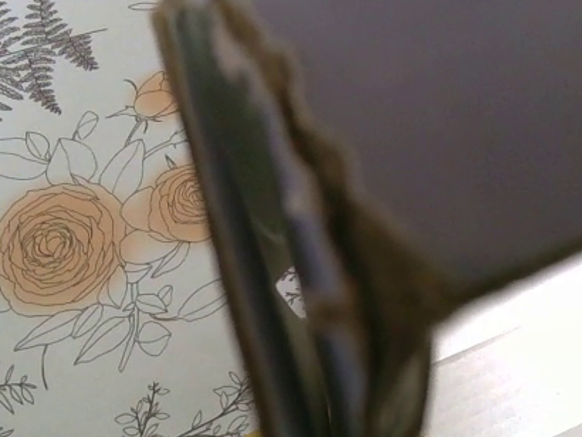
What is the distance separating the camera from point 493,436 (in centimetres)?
13.9

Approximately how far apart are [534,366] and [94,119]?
0.152 metres

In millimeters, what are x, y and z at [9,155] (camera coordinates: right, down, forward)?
(-87, -19, 178)

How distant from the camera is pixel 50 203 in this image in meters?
0.171

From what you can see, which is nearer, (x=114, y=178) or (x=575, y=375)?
(x=575, y=375)

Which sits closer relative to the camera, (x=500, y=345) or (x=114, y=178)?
(x=500, y=345)

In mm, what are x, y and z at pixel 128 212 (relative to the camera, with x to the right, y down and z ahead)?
(-48, -2, 169)

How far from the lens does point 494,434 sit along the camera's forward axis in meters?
0.139

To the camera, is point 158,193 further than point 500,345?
Yes

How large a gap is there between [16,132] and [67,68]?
2.7 centimetres

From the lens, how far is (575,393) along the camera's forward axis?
142 mm

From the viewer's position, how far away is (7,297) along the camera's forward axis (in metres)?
0.160

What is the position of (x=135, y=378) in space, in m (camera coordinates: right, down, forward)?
(-0.042, 0.043, 0.150)

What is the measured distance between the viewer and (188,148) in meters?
0.176

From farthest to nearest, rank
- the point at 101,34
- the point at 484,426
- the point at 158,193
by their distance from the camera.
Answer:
the point at 101,34, the point at 158,193, the point at 484,426

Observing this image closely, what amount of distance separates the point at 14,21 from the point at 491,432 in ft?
0.660

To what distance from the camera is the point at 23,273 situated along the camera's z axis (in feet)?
0.535

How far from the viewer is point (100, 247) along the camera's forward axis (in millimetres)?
165

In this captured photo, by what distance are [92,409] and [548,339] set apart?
0.125m

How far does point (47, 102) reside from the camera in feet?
0.607

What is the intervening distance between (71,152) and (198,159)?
0.040m

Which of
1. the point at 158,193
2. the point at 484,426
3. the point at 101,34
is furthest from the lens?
the point at 101,34

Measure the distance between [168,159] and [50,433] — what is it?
84 millimetres
